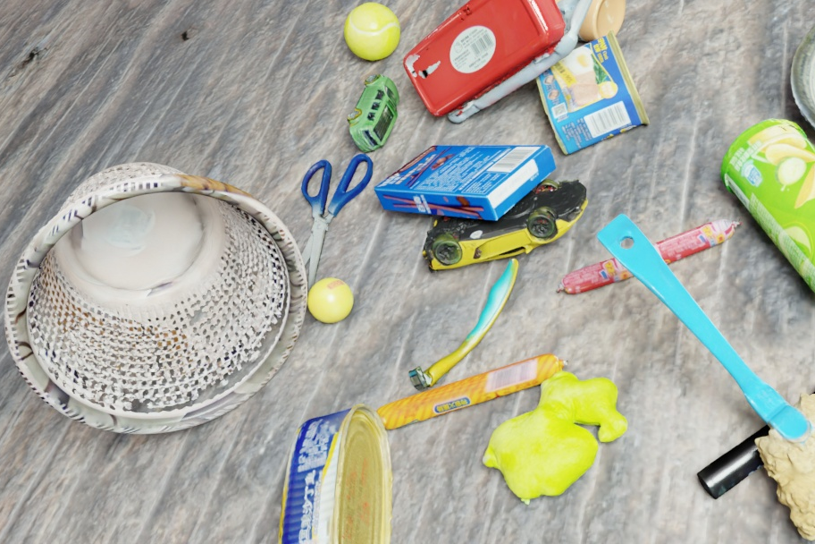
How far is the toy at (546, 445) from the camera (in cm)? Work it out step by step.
Edge pixels: (507, 484), (612, 382)
True span: about 10.4 cm
Apparent span = sqrt((612 - 507)^2 + (484 - 382)^2) = 146 px
Focal length: about 820 px
Distance = focal length * true span / apparent span = 820 * 10.4 / 146 = 58.4 cm
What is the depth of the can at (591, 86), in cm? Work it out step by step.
Edge pixels: (573, 49), (608, 138)
True span: about 8.9 cm
Apparent span = sqrt((608 - 573)^2 + (138 - 49)^2) = 96 px
Distance = focal length * true span / apparent span = 820 * 8.9 / 96 = 76.0 cm
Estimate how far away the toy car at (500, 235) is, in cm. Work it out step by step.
Edge pixels: (422, 255), (586, 198)
True span: about 14.9 cm
Apparent span = sqrt((586 - 422)^2 + (255 - 198)^2) = 174 px
Distance = focal length * true span / apparent span = 820 * 14.9 / 174 = 70.2 cm
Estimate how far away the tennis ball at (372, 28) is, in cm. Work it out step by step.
Edge pixels: (371, 2), (371, 61)
True span: about 6.9 cm
Apparent span = 61 - 2 = 59 px
Distance = focal length * true span / apparent span = 820 * 6.9 / 59 = 95.9 cm
